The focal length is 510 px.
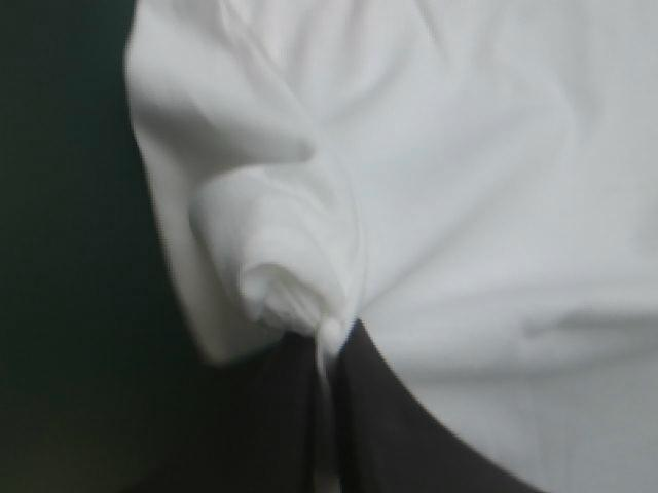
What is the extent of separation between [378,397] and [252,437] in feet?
0.071

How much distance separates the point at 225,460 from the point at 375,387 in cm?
3.0

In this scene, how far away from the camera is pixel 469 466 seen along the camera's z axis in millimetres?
63

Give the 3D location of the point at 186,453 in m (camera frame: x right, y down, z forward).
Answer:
(-0.018, 0.031, 0.067)

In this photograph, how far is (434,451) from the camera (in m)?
0.067

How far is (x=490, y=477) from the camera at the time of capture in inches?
2.39

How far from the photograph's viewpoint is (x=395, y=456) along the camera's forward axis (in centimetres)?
6.6

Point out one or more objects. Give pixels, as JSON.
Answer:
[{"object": "cloth", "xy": [432, 185]}]

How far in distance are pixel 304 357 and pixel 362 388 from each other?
0.049ft

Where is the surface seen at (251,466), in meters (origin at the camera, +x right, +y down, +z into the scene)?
(-0.009, 0.030, 0.063)

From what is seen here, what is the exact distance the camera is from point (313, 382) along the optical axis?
0.094 meters

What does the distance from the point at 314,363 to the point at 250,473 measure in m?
0.036

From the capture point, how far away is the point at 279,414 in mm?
77

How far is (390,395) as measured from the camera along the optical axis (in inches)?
3.27

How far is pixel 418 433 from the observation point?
72 millimetres
